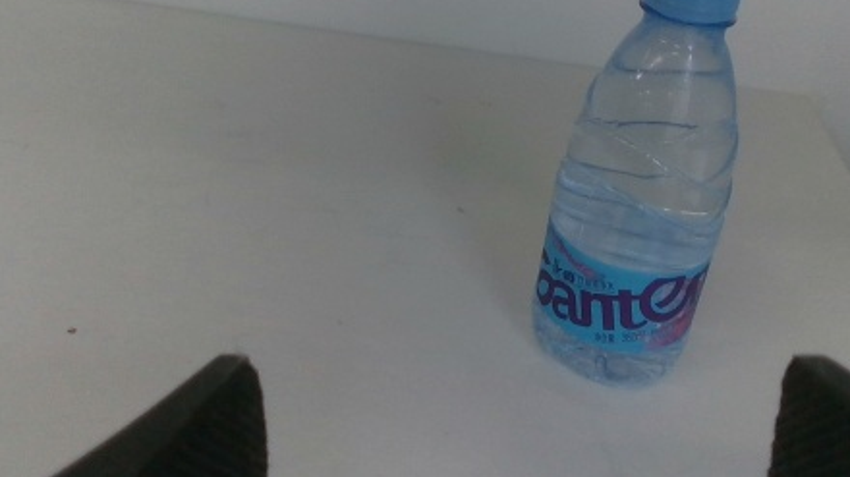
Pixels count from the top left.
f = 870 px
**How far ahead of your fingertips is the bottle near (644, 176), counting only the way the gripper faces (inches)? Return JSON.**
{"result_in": 7.2}

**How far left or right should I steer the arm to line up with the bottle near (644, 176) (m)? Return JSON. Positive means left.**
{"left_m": -0.051}

